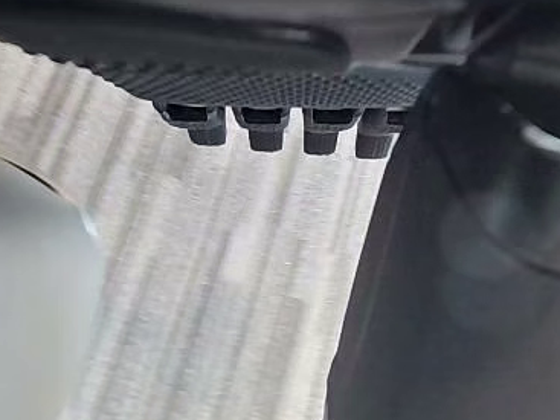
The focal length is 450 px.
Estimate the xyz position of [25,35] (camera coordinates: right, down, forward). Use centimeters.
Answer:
(-3.5, -2.4, 6.3)

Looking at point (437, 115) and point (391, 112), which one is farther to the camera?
point (391, 112)

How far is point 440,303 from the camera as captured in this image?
2.16 inches

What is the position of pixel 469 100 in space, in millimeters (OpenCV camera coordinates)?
(22, -13, 52)

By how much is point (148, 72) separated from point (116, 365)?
50.0 centimetres

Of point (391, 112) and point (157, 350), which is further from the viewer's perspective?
point (157, 350)

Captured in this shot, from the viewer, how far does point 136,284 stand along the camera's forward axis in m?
0.525

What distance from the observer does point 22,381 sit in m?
0.137

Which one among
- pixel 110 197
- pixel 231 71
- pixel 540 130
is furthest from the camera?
pixel 110 197

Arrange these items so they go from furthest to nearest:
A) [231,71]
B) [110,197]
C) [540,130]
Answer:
[110,197] > [231,71] > [540,130]

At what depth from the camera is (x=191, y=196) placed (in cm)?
55.4

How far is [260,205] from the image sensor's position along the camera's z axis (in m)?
0.584

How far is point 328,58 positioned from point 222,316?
1.720 feet

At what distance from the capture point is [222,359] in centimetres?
55.4

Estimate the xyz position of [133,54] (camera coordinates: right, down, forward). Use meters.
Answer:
(-0.020, -0.021, 0.063)

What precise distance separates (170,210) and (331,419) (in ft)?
1.602

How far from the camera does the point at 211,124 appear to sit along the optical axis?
12.9cm

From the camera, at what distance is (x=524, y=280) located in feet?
0.162

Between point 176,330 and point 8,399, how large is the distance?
0.414 metres

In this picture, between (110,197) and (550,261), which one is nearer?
(550,261)

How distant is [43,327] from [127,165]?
1.354 feet

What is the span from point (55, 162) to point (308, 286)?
0.333 meters

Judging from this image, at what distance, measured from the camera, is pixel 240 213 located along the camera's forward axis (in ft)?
1.885
